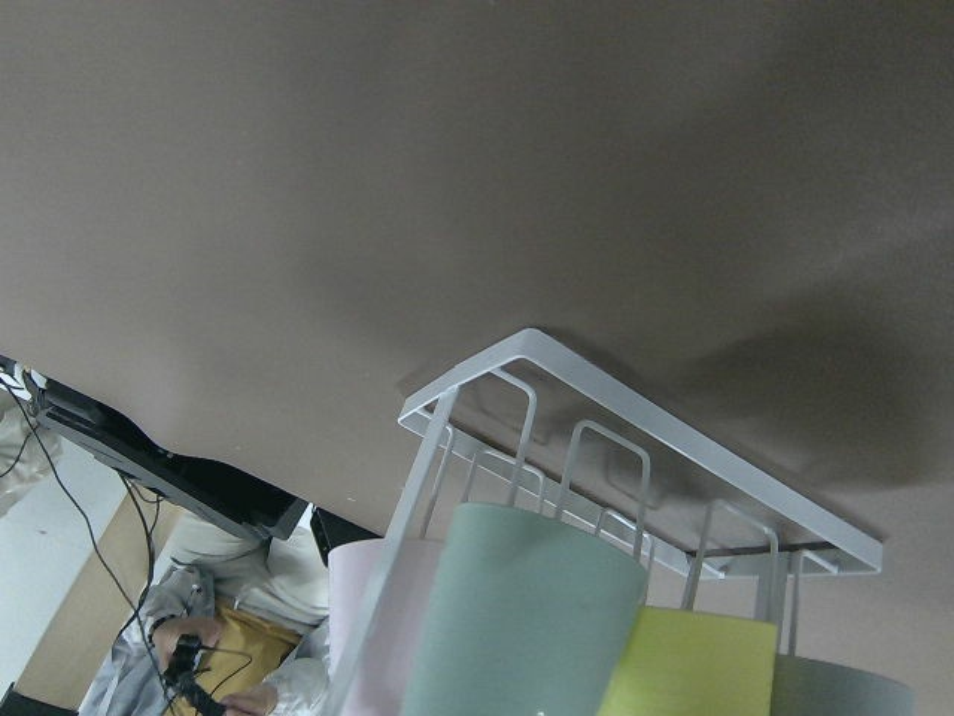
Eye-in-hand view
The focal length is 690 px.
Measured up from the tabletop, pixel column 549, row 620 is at 10.8 centimeters.
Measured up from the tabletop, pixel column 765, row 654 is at 8.5 centimeters.
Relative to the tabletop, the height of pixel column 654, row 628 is 9.1 centimeters.
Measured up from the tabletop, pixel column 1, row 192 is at 0.0 centimeters.
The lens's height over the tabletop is 15.1 centimeters.
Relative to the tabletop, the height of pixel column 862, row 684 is 8.0 centimeters.
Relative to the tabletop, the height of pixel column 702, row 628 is 8.6 centimeters.
